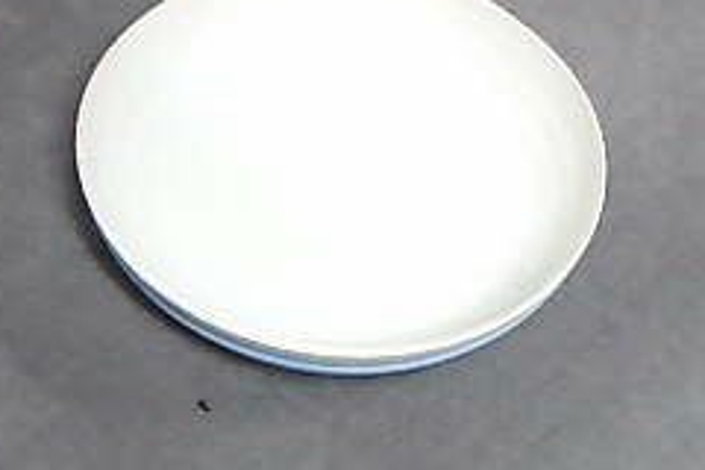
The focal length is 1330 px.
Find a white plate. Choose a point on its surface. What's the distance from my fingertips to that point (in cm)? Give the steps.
Where the fingertips would meet: pixel (459, 438), depth: about 12.3 cm
White plate: pixel (345, 168), depth: about 53.3 cm
Ahead = object depth - fingertip depth = 53.3 - 12.3 = 41.0 cm
Right of the fingertips: about -4.2 cm
Down from the fingertips: about -0.9 cm
Straight-line distance = sqrt(ahead^2 + right^2 + down^2) = sqrt(41.0^2 + (-4.2)^2 + (-0.9)^2) = 41.2 cm
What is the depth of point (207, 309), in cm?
48.3
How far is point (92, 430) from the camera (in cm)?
45.7
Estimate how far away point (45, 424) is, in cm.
45.6
